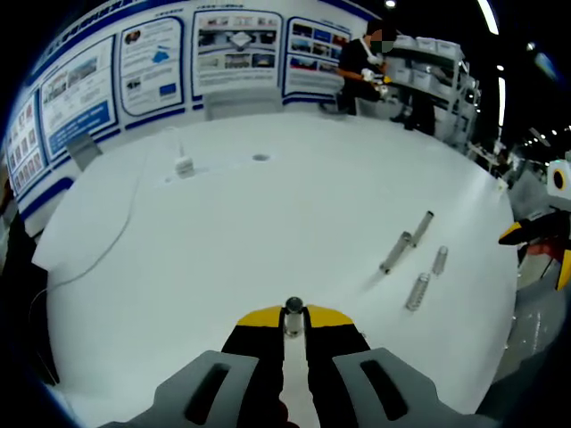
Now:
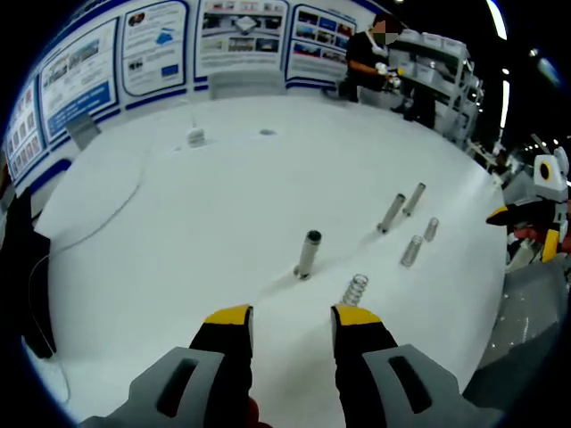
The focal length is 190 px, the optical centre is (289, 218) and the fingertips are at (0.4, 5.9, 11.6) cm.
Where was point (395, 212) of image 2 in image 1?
[400, 251]
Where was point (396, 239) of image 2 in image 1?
[401, 278]
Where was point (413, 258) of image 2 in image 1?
[419, 299]
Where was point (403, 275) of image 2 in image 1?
[408, 320]
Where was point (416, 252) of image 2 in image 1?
[423, 292]
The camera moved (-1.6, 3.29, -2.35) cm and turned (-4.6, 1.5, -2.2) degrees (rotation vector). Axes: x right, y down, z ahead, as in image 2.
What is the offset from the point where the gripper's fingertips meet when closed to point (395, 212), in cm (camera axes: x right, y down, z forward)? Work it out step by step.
Match in image 1: (400, 251)
Lens distortion: too large to triangulate
Depth by eye ≈ 20.2 cm
Right of the camera ≈ 12.8 cm
Down from the camera ≈ -0.7 cm
From the fingertips = (right, down, depth) − fingertips = (12.8, -0.7, 20.2) − (0.4, 5.9, 11.6) = (12.4, -6.6, 8.6) cm
Would closing now pinch that exact spot? no
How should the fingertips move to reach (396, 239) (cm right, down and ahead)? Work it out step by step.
Match in image 1: (401, 278)
Lens distortion: too large to triangulate
Depth by eye ≈ 22.1 cm
Right of the camera ≈ 14.2 cm
Down from the camera ≈ 2.8 cm
From the fingertips = (right, down, depth) − fingertips = (14.2, 2.8, 22.1) − (0.4, 5.9, 11.6) = (13.8, -3.1, 10.5) cm
Would closing now pinch that exact spot? no
